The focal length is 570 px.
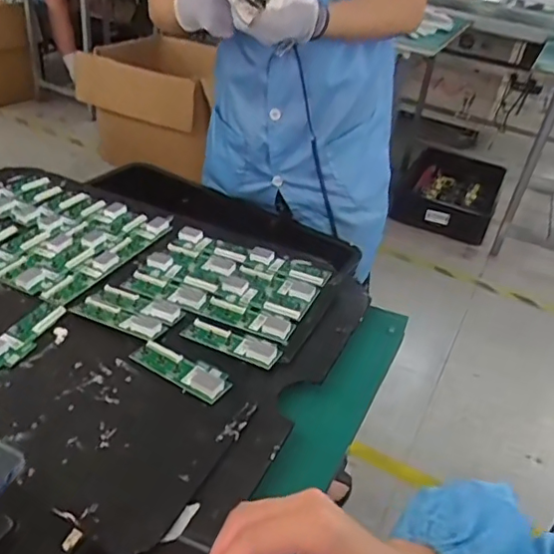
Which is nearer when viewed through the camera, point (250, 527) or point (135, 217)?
point (250, 527)

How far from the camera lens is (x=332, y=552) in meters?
0.300

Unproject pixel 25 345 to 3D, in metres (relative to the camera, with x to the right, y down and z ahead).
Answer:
(-0.240, 0.065, 0.543)

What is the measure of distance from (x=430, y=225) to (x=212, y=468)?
6.847 feet

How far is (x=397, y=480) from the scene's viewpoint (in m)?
1.392

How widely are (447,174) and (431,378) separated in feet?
4.465

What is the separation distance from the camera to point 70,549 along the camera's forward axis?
325 mm

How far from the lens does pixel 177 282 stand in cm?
64.7

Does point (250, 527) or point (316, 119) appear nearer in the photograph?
point (250, 527)

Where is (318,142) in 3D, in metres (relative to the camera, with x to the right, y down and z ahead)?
(0.076, -0.247, 1.046)

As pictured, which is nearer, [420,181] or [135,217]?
[135,217]

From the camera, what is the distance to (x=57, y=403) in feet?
1.614

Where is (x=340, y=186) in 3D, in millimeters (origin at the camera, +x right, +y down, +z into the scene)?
(123, -175, 1101)

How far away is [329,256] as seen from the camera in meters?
1.198

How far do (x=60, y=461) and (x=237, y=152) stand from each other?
0.780 m

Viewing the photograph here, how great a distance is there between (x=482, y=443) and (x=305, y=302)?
1107mm

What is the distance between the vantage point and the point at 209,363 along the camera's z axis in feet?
1.775

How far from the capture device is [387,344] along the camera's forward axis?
0.621 meters

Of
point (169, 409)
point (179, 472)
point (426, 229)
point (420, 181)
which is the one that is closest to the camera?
point (179, 472)

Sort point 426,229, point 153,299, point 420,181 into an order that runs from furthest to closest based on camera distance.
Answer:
point 420,181
point 426,229
point 153,299

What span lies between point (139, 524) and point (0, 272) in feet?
1.175

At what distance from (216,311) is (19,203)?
33.8cm

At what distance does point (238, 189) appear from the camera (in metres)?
1.186
